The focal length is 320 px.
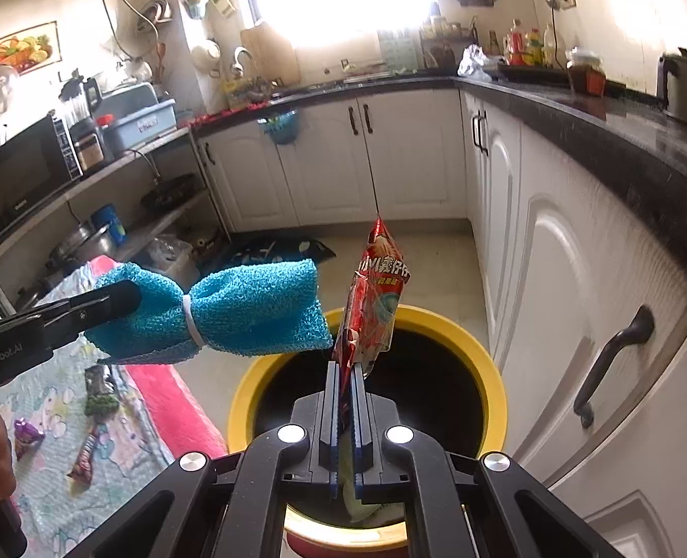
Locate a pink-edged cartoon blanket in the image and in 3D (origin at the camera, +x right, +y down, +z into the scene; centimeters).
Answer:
[126, 446], at (-20.7, 15.7, 21.3)

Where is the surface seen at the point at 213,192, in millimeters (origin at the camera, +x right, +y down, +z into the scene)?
(-699, -474, 1545)

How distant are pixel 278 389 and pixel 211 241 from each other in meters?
1.37

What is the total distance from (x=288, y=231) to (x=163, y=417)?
145.4 cm

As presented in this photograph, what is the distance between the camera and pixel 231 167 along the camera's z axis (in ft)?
4.77

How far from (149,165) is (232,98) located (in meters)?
0.65

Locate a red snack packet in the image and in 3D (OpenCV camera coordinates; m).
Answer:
(376, 295), at (0.015, 0.007, 0.139)

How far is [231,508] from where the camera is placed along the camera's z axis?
1.91 inches

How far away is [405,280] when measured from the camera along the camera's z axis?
152mm

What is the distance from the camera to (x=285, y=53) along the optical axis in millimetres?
1477

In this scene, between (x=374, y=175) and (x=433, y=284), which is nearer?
(x=433, y=284)

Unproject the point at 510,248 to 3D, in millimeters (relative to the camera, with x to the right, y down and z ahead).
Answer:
(325, -63, 550)

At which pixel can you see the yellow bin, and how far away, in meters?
[493,368], 0.270 meters

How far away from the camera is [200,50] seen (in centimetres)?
133.3

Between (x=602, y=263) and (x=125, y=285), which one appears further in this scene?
(x=602, y=263)

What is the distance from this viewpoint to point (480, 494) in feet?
0.19

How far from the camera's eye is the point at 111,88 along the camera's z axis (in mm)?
1015

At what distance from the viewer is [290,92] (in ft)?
4.94

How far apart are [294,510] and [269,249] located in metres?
1.49

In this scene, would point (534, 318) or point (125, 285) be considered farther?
point (534, 318)
